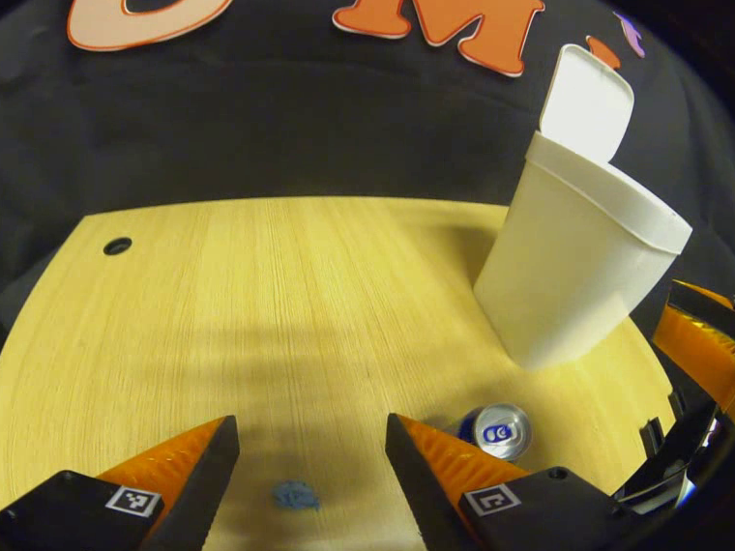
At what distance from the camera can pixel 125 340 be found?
0.245m

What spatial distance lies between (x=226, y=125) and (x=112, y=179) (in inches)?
8.38

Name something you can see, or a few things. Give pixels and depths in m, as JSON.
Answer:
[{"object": "desk", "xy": [237, 314], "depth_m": 0.319}]

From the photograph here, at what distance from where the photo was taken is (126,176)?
35.5 cm

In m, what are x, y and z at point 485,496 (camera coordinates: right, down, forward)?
(0.042, 0.076, 0.068)

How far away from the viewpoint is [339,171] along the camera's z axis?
0.506 meters

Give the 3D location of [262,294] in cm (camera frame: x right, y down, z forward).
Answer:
(-12.5, 2.5, 35.4)

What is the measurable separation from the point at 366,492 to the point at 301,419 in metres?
0.098

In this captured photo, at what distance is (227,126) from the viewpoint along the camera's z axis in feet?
1.210

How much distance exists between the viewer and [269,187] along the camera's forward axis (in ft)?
1.581

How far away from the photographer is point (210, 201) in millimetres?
462

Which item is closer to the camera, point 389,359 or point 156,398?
point 156,398

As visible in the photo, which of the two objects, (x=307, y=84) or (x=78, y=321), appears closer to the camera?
(x=78, y=321)

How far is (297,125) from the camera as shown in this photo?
0.408 m

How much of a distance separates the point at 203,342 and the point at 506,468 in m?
0.293

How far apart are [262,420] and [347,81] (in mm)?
497

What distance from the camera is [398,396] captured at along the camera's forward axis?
0.959 ft

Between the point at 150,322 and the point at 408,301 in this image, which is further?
the point at 408,301
